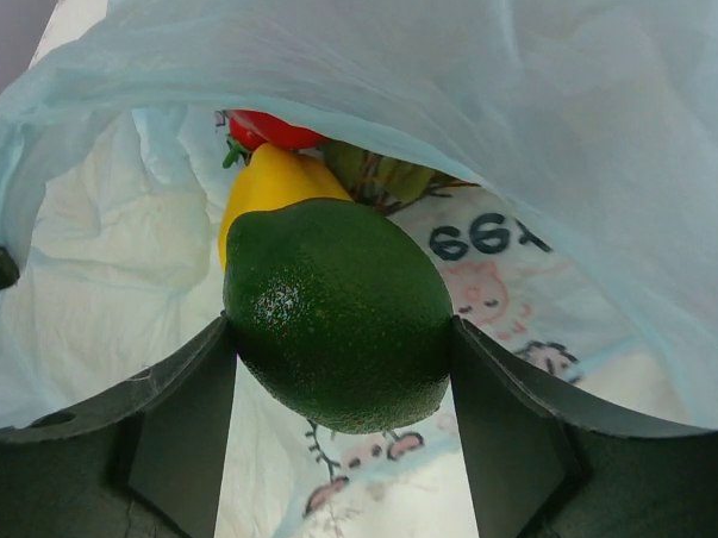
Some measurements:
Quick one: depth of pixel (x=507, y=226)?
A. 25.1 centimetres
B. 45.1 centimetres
A. 25.1 centimetres
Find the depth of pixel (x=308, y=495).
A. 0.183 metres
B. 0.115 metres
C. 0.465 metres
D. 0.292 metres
D. 0.292 metres
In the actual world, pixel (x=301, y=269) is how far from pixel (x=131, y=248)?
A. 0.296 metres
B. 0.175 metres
A. 0.296 metres
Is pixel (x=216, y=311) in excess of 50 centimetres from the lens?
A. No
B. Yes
A. No
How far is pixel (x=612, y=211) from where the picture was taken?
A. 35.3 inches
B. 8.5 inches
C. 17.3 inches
B. 8.5 inches
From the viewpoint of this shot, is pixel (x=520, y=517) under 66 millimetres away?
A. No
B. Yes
A. No
